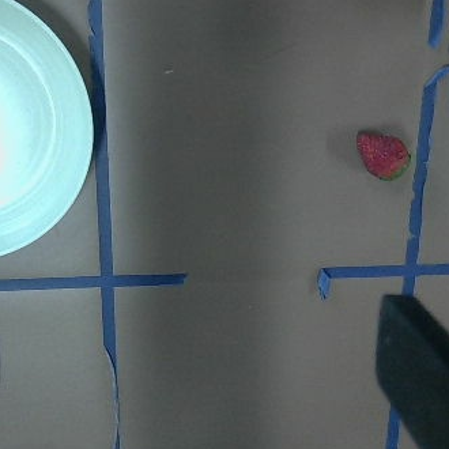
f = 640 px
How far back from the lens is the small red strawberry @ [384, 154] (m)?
0.45
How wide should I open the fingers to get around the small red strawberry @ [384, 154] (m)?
0.03
